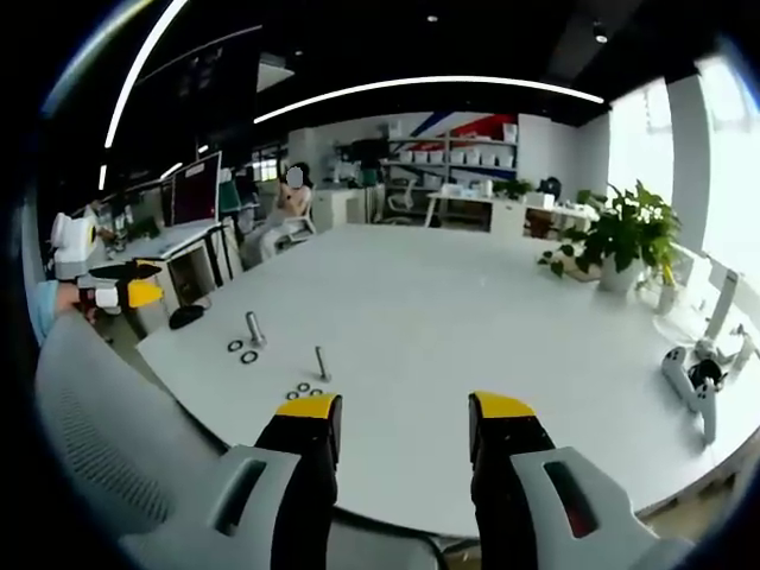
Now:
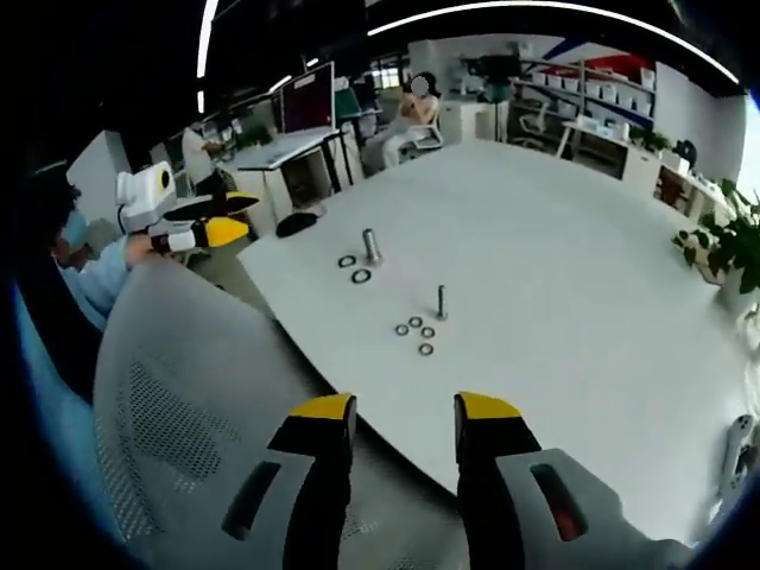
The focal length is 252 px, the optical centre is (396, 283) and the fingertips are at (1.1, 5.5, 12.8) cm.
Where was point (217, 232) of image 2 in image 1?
[137, 292]
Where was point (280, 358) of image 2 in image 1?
[189, 433]
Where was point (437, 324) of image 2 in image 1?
[323, 385]
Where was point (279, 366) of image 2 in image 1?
[189, 439]
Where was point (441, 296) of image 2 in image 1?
[319, 357]
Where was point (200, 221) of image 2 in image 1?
[122, 280]
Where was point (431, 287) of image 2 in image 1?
[311, 353]
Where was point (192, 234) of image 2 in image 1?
[116, 291]
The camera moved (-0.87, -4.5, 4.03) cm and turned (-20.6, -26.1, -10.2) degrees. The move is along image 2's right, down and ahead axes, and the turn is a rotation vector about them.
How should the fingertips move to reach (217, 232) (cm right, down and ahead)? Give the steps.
Same point in image 1: (137, 292)
Lens distortion: too large to triangulate
Depth by eye ≈ 21.2 cm
Right of the camera ≈ -18.8 cm
Down from the camera ≈ -5.4 cm
Offset = (right, down, depth) - fingertips = (-18.8, -5.4, 21.2) - (1.1, 5.5, 12.8) = (-19.9, -10.9, 8.4) cm
Between the fingers? no
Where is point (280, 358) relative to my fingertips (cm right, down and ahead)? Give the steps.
Same point in image 1: (189, 433)
Lens distortion: too large to triangulate
Depth by eye ≈ 32.1 cm
Right of the camera ≈ -16.5 cm
Down from the camera ≈ 10.7 cm
Offset = (right, down, depth) - fingertips = (-16.5, 10.7, 32.1) - (1.1, 5.5, 12.8) = (-17.6, 5.2, 19.3) cm
Between the fingers? no
